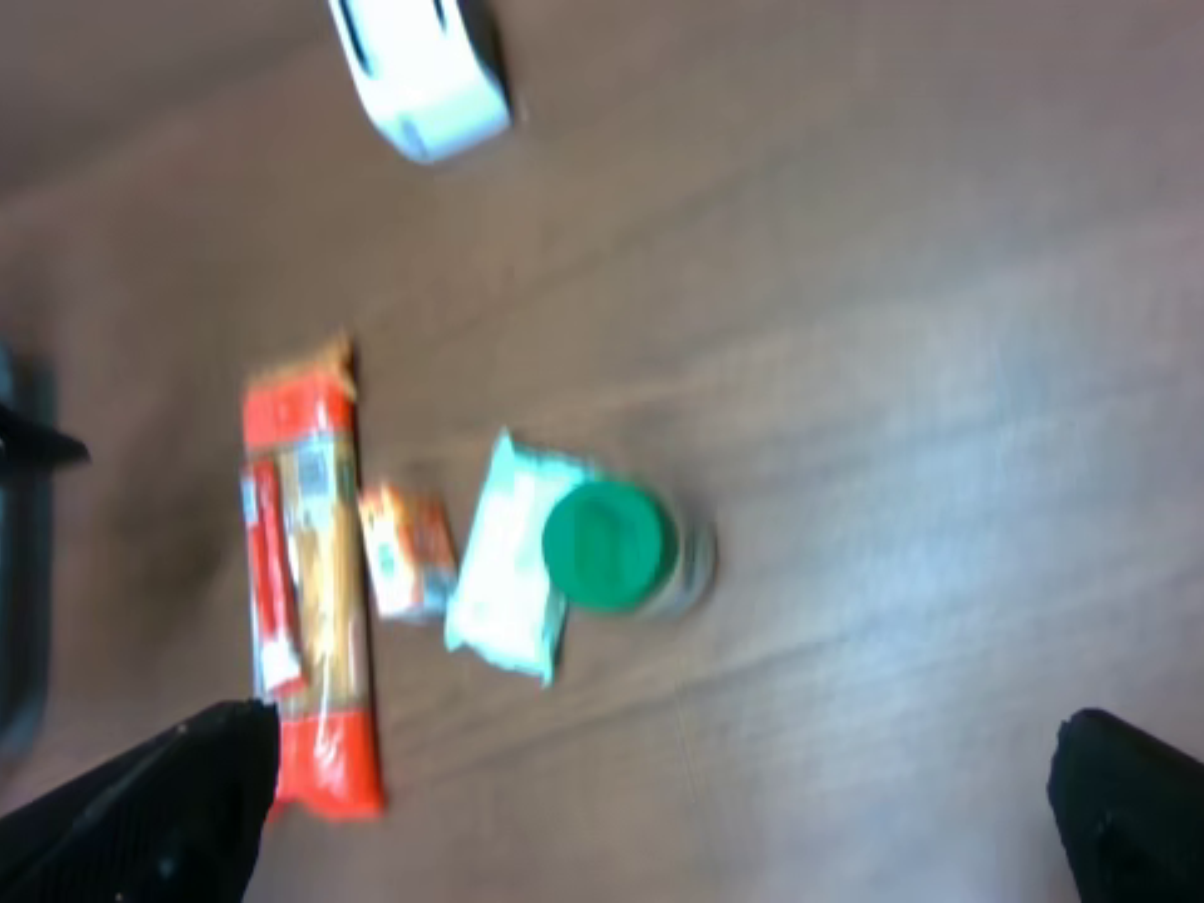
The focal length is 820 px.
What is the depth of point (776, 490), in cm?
45.3
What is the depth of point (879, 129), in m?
0.470
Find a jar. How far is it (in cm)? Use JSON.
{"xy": [628, 548], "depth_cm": 39.0}
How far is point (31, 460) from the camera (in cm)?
43.2
